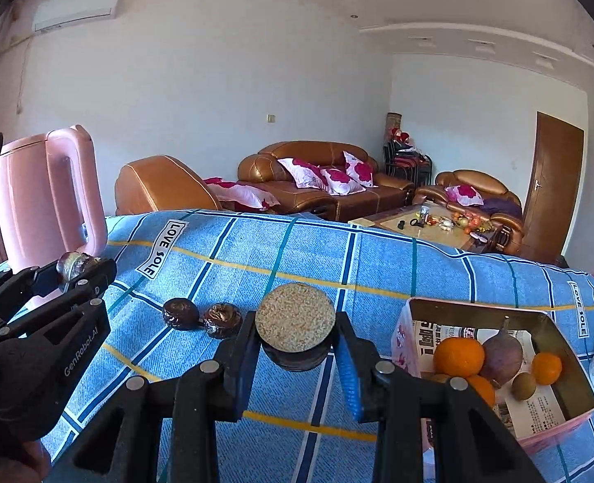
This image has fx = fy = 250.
the counter at (374, 266) z distance from camera (mm): 275
farther from lens, the spot at (456, 282) or the dark cup at (297, 354): spot at (456, 282)
the spot at (210, 388) range from camera (mm): 65
